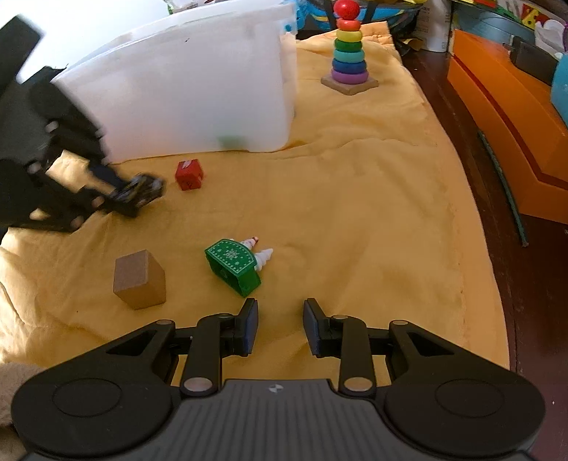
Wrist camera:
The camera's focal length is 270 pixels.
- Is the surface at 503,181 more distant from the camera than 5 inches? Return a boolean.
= True
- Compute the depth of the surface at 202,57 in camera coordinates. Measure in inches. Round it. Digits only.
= 7
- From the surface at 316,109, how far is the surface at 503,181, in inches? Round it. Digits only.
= 9
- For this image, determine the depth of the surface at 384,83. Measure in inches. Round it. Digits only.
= 13
